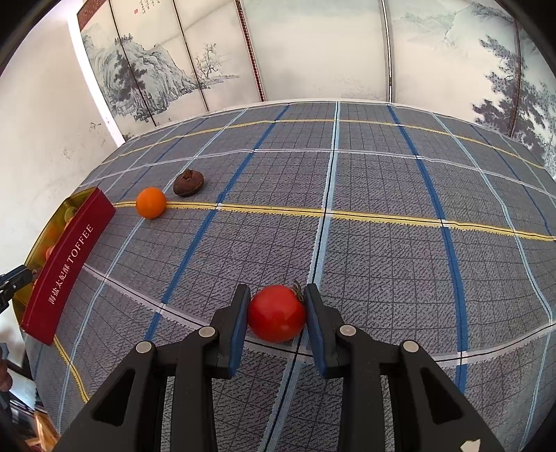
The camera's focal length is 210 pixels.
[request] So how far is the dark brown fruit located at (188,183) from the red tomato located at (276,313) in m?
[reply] I get 0.184 metres.
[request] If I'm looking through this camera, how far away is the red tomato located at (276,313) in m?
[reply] 0.096 metres from the camera.
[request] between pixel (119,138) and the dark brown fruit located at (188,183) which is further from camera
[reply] My answer is pixel (119,138).
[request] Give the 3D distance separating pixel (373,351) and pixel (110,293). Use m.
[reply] I get 0.220 metres.
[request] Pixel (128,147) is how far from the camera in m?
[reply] Around 0.516 metres.
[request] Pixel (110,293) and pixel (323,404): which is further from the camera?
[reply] Pixel (110,293) lies farther out.
